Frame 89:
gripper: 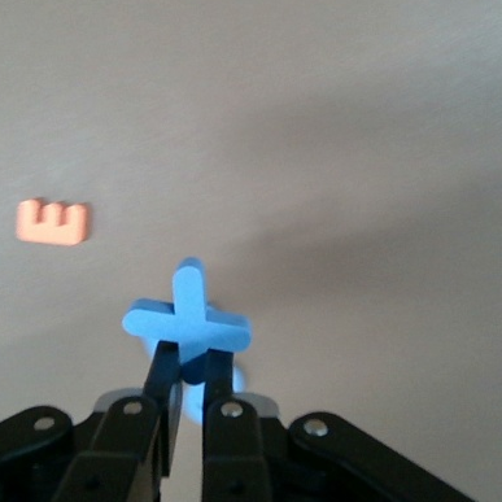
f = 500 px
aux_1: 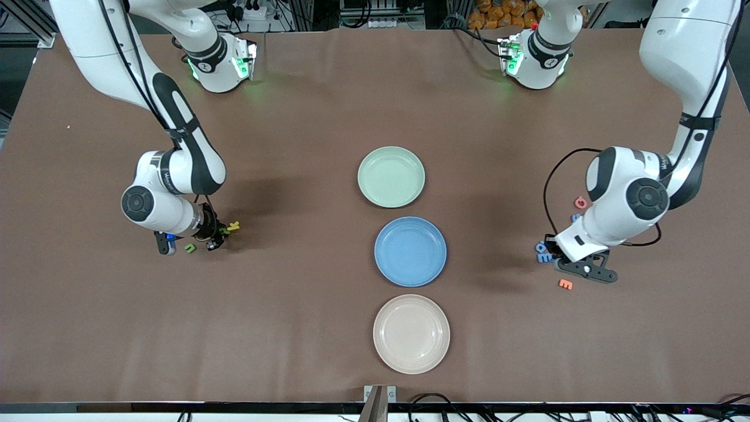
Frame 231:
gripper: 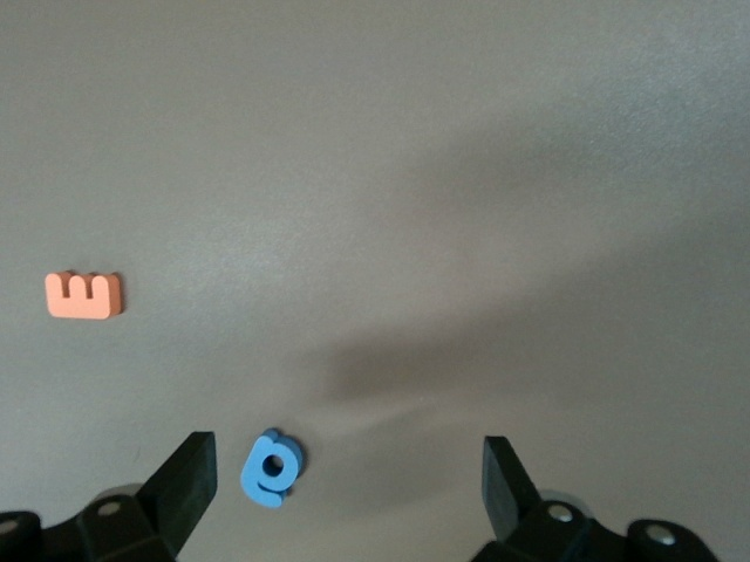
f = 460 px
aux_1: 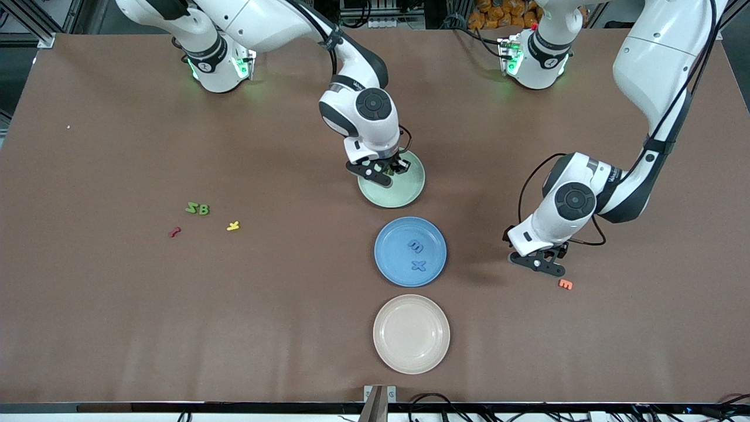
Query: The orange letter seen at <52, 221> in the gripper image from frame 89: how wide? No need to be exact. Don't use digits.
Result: Two centimetres
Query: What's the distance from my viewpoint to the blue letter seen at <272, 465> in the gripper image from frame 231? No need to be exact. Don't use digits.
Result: Twenty-one centimetres
